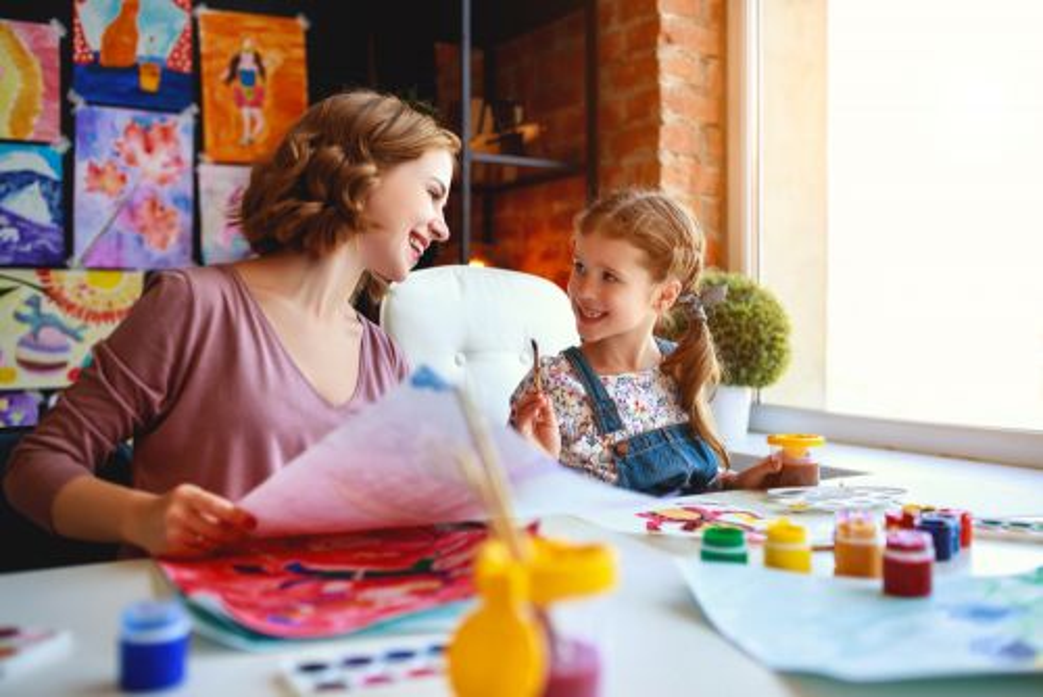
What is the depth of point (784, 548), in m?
0.747
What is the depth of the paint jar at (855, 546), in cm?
73.4
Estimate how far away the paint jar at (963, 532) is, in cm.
88.5
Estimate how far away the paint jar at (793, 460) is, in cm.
125.7
